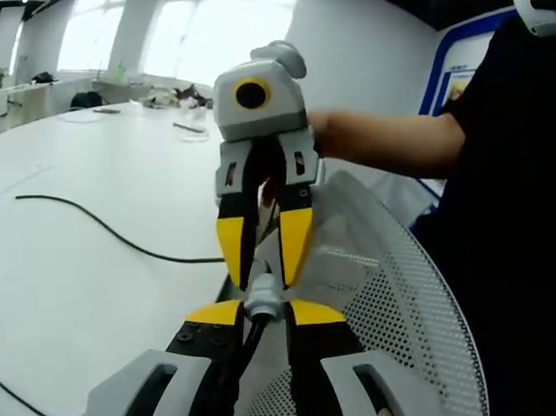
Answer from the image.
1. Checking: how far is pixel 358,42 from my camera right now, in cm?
approx. 168.0 cm
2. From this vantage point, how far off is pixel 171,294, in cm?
approx. 27.7 cm
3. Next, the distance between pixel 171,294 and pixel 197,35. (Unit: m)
approx. 2.668 m
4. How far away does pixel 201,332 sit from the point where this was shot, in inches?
approx. 2.9 in
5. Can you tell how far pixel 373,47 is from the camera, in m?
approx. 1.673 m
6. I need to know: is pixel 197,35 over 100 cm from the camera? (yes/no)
yes
